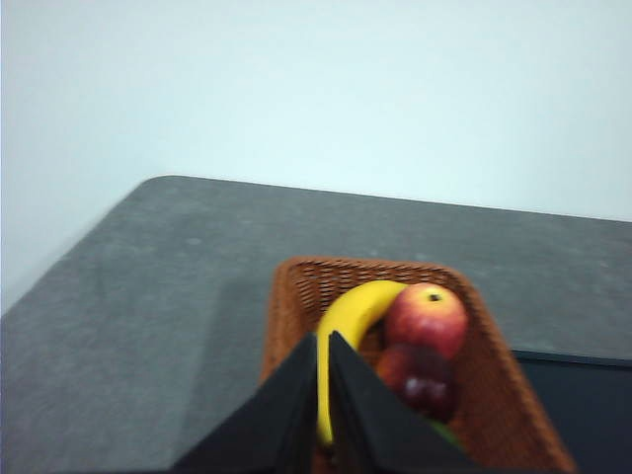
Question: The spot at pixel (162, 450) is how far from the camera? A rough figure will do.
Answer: About 13 inches.

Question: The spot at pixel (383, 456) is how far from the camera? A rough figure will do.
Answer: About 3 inches.

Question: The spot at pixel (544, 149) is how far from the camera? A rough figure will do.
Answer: About 29 inches.

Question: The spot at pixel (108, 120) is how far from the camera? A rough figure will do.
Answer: About 28 inches.

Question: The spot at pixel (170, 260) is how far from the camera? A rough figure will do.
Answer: About 21 inches.

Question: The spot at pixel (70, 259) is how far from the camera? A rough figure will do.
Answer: About 20 inches.

